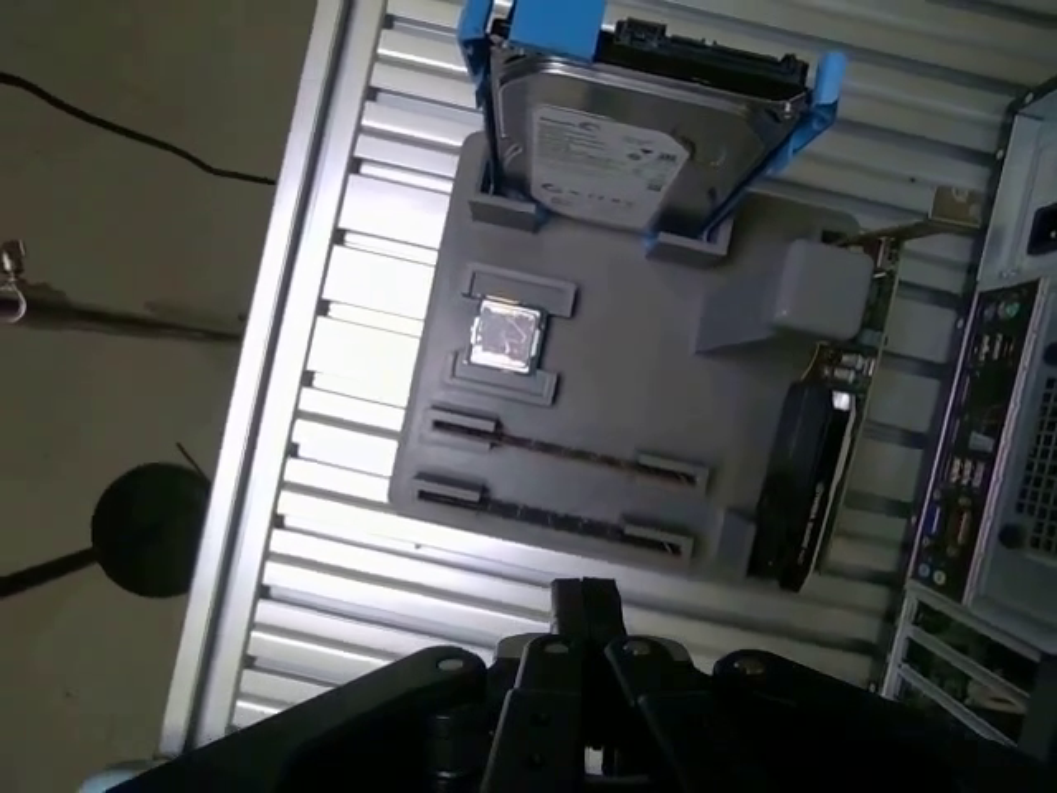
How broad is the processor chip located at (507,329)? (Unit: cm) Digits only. 3.5
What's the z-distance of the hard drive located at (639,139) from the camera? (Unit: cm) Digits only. 23.5
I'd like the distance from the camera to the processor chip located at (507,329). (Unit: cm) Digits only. 33.5
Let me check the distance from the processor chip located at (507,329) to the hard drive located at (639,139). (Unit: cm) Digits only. 12.6
